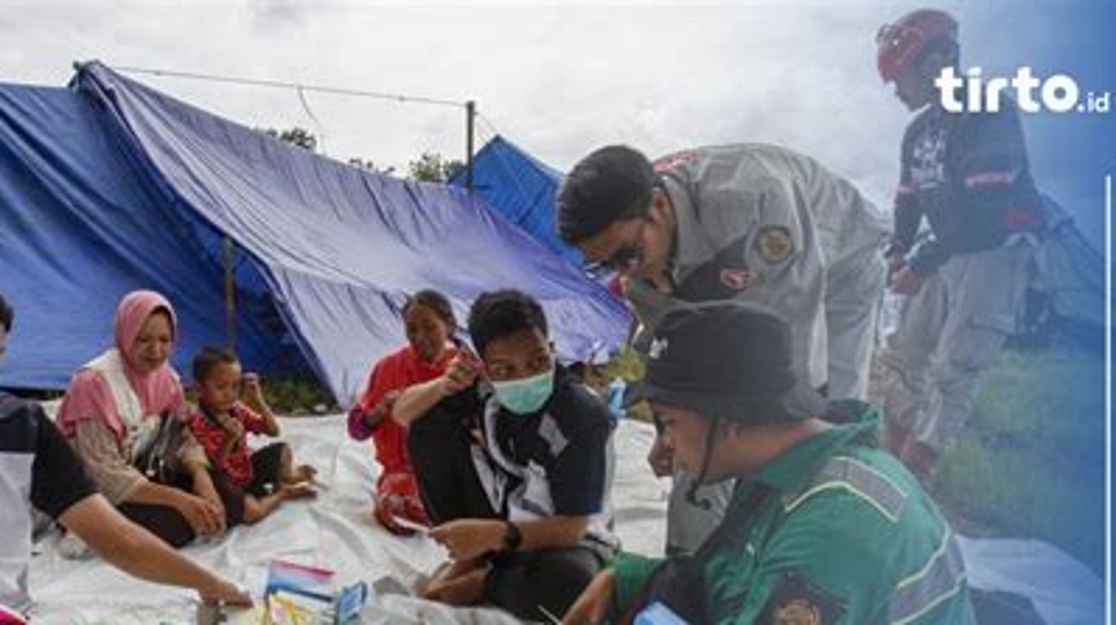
Input: Along the viewing direction, how far away is the woman in pink headscarf at pixel (144, 430)? Roughly is fine.
Output: Roughly 426 centimetres.
Input: Could you estimate how far the orange safety helmet at pixel (912, 40) is from the camera? Roughly is fine.
Output: Roughly 390 centimetres.
Input: I'd like to know the distance between the orange safety helmet at pixel (912, 40) and the man wearing orange helmet at pixel (954, 245). Roughly is fine.
Output: Roughly 63 centimetres.
Input: Estimate the distance from the camera to the man wearing orange helmet at pixel (954, 245). Roughly is fine.
Output: Roughly 394 centimetres.
Input: If I'm looking through this camera, how far away is the surface at (1072, 172)? Roughly is fine.
Output: Roughly 394 centimetres.
